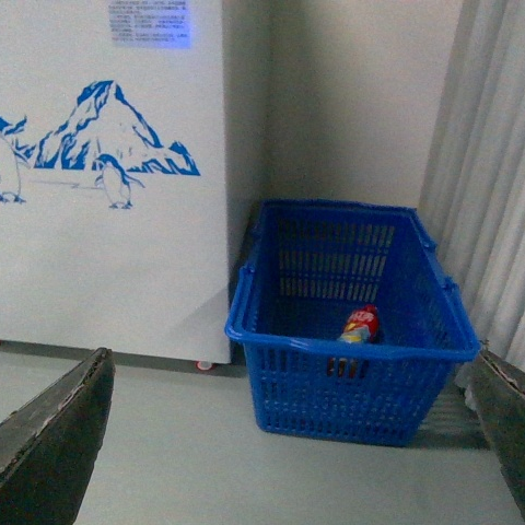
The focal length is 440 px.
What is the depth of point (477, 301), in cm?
77.0
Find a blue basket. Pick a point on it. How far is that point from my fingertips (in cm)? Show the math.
Where the fingertips would meet: at (287, 365), depth ≈ 10.0 cm
Blue basket: at (341, 398), depth ≈ 68.2 cm
Ahead = object depth - fingertip depth = 68.2 - 10.0 = 58.2 cm
Right of the fingertips ≈ 13.1 cm
Down from the fingertips ≈ 18.3 cm
Distance = √(ahead² + right² + down²) = √(58.2² + 13.1² + 18.3²) = 62.4 cm
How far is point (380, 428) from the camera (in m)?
0.709
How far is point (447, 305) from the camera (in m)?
0.634
